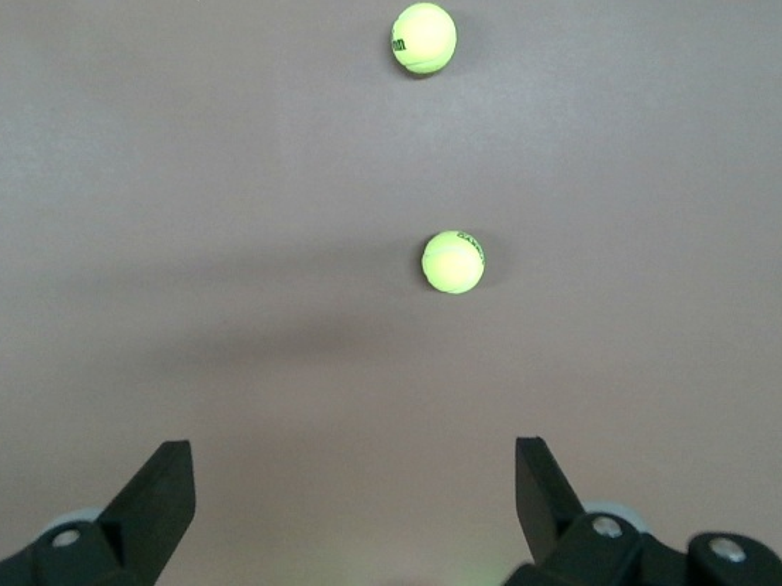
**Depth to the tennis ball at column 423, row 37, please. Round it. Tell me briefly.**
Roughly 21 inches from the viewpoint.

